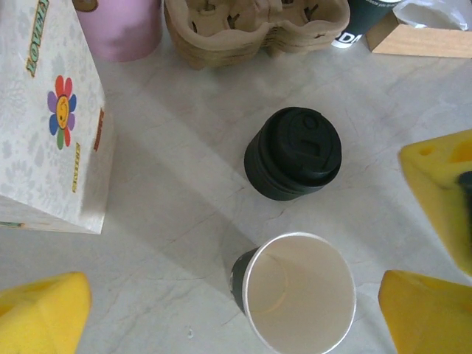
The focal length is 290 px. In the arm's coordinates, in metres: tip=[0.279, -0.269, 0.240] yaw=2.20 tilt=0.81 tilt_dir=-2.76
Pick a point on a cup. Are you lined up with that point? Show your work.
Cup: at (299, 291)
Where the gripper would land if lowered straight down: (178, 279)
Gap right in the picture ≈ 0.115 m
Gap up in the picture ≈ -0.013 m
Picture right, in the arm's axes = (cos(yaw), sin(yaw)) = (cos(2.20), sin(2.20)) = (-0.589, 0.808)
Picture up, in the arm's axes = (-sin(yaw), cos(yaw)) = (-0.808, -0.589)
Move = gap right × picture right + gap up × picture up = 0.115 × (-0.589, 0.808) + (-0.013) × (-0.808, -0.589) = (-0.057, 0.101) m
Target = tip + move = (0.279, -0.269) + (-0.057, 0.101) = (0.222, -0.168) m
Length of the move = √((-0.057)² + 0.101²) = 0.116 m
Lined up (within 0.02 m)? 0.116 ≥ 0.02, so no
